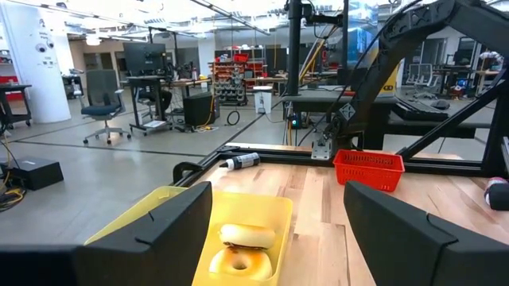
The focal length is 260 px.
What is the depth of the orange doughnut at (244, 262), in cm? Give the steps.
Physical size ≈ 7.8 cm
Edge pixels: (214, 257), (271, 267)
Size in pixels = √((271 − 214)² + (267 − 257)²) = 58 px
Depth = focal length × physical size ÷ size in pixels = 260 × 7.8 ÷ 58 = 35.0 cm
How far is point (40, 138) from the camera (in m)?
4.346
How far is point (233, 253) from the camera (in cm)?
35.8
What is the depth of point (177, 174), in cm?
68.3
